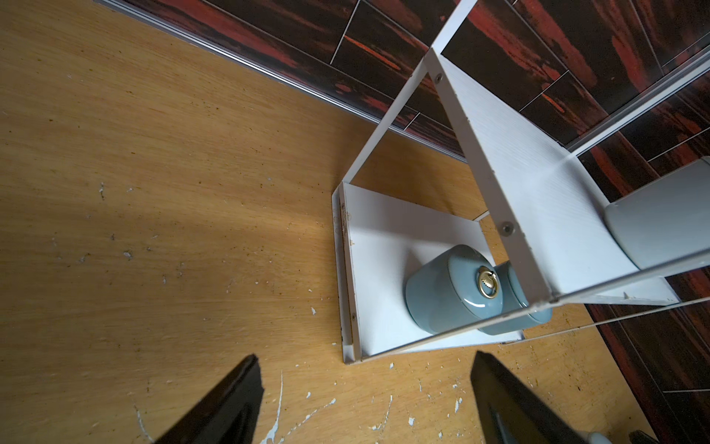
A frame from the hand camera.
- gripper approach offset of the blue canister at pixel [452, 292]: 117 mm.
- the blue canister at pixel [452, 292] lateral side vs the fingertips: Right.
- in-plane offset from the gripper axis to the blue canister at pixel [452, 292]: 82 mm right, then 68 mm down.
